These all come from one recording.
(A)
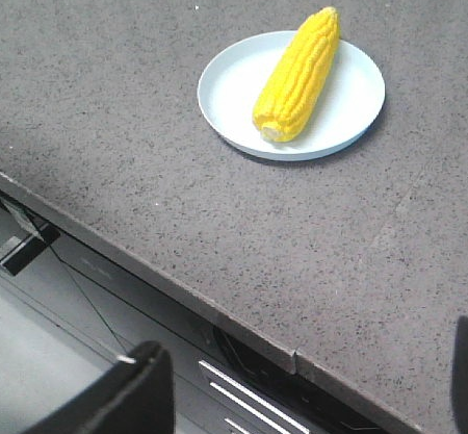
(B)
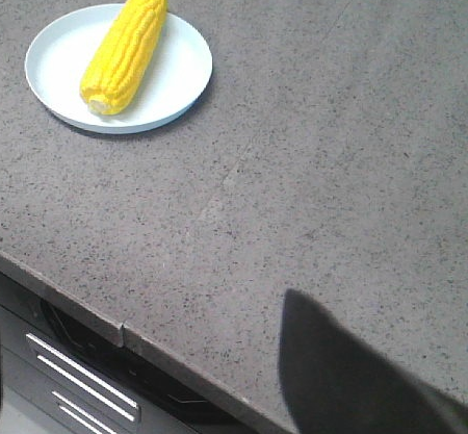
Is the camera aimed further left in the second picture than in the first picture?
no
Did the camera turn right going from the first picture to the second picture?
yes
